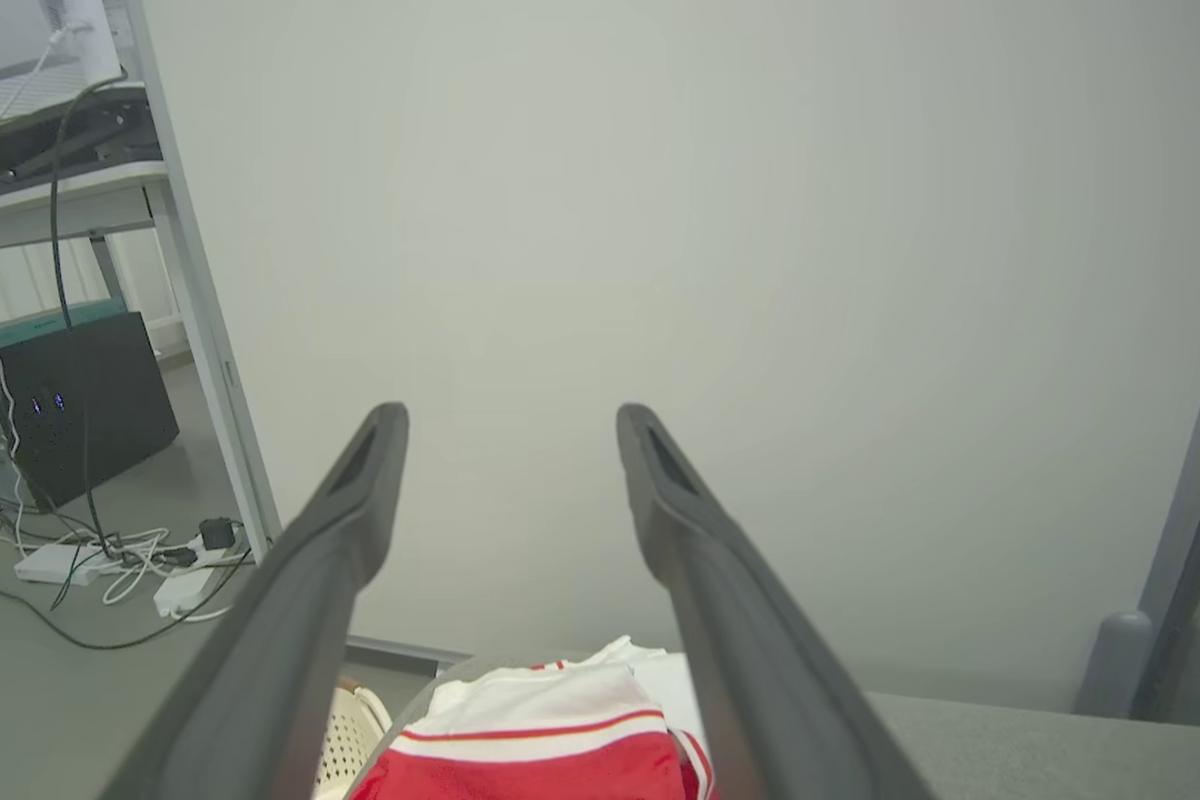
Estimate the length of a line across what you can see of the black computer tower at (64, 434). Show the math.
Physical size ≈ 44.6 cm
Edge pixels: (34, 338), (83, 493)
Size in pixels = √((83 − 34)² + (493 − 338)²) = 163 px
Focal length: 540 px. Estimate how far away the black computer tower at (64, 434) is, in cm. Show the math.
Distance from the camera = focal length × physical size ÷ size in pixels = 540 × 44.6 ÷ 163 = 147.8 cm
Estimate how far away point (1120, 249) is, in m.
0.400
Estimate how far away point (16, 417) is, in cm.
132.3
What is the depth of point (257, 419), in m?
0.751
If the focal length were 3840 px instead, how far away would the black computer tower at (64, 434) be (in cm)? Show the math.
Distance from the camera = focal length × physical size ÷ size in pixels = 3840 × 44.6 ÷ 163 = 1050.7 cm
